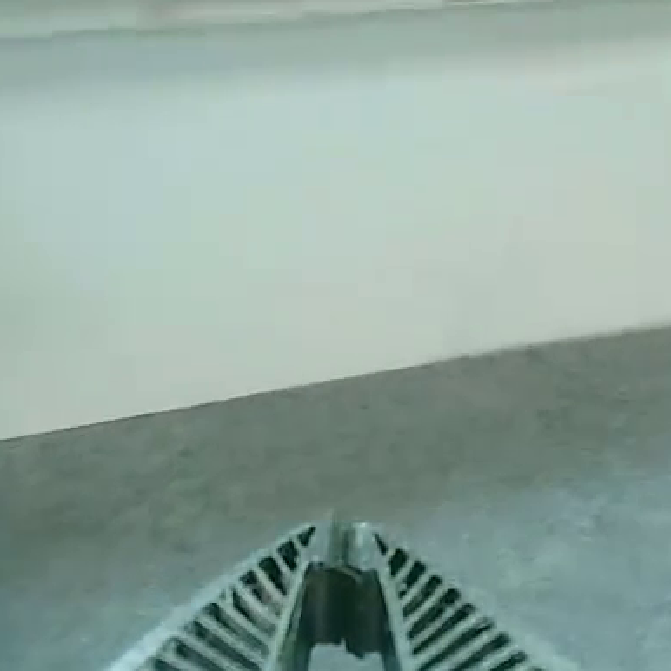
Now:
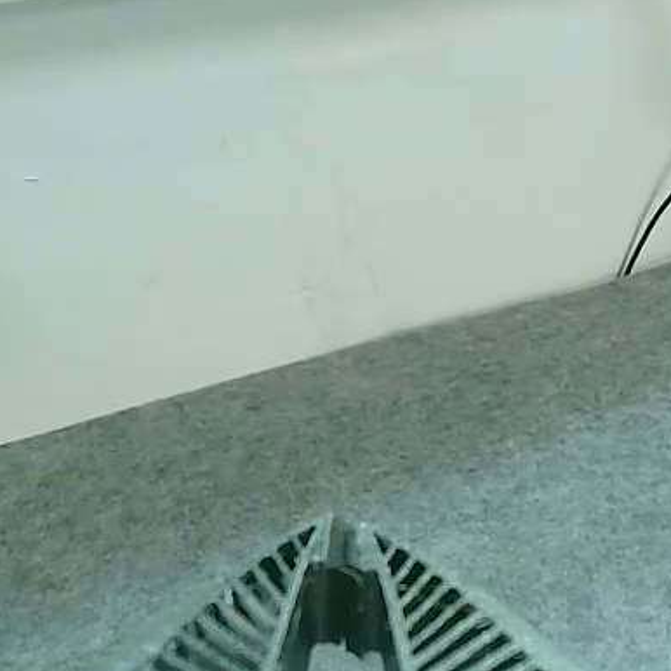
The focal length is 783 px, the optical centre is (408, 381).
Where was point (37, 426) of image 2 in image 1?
[182, 399]
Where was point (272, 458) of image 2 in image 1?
[391, 452]
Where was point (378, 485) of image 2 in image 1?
[490, 490]
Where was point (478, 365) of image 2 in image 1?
[596, 387]
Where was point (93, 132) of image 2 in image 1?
[277, 135]
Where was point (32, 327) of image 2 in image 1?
[194, 307]
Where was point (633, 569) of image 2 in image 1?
out of view
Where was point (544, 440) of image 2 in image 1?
[657, 466]
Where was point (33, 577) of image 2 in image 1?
[170, 535]
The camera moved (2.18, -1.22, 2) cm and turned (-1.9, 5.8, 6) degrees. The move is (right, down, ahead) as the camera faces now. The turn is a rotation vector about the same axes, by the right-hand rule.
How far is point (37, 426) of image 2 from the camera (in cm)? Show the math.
In image 1: (182, 399)
Lens distortion: small
Corrected for the turn = (182, 399) rotated by (1.9, -5.8, -6) degrees = (95, 402)
Disparity in x = 95 − 37 = 58 px
Pixels from centre = 95 − 408 = -313 px
Depth = (focal length × move right − pixels from centre × move ahead) ÷ disparity = (783 × 2.18 − (-313) × 2) ÷ 58 = (1706.94 − (-626)) ÷ 58 = 2332.94 ÷ 58 = 40.2 cm
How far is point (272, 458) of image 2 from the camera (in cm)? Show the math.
In image 1: (391, 452)
Lens distortion: small
Corrected for the turn = (391, 452) rotated by (1.9, -5.8, -6) degrees = (318, 432)
Disparity in x = 318 − 272 = 46 px
Pixels from centre = 318 − 408 = -90 px
Depth = (focal length × move right − pixels from centre × move ahead) ÷ disparity = (783 × 2.18 − (-90) × 2) ÷ 46 = (1706.94 − (-180)) ÷ 46 = 1886.94 ÷ 46 = 41.0 cm
